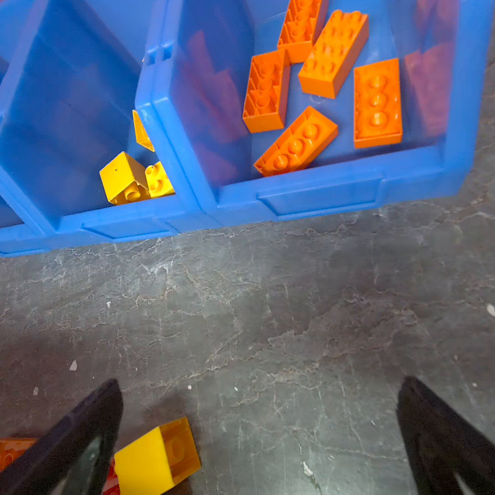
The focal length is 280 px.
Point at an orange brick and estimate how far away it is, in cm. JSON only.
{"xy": [338, 46], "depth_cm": 22.6}
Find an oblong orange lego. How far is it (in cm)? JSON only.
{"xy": [377, 90], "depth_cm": 21.1}
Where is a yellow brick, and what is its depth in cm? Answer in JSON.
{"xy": [158, 460], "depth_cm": 17.5}
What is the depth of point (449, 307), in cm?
17.0
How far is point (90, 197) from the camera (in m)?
0.28
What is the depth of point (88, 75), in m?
0.29
